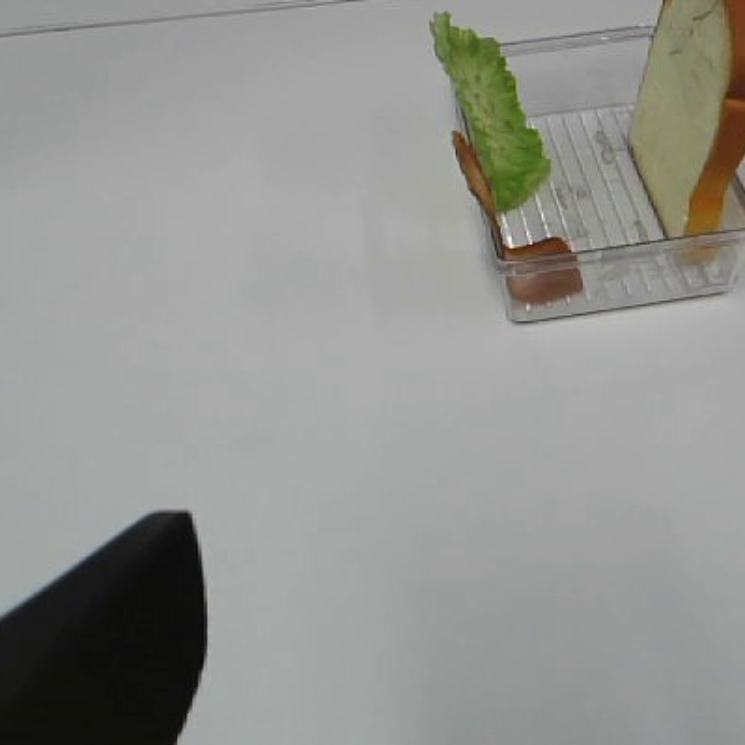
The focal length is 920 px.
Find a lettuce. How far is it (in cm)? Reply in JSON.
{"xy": [510, 154], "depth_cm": 51.0}
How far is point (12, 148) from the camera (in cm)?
58.7
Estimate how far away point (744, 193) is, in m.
0.470
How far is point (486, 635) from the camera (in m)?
0.370
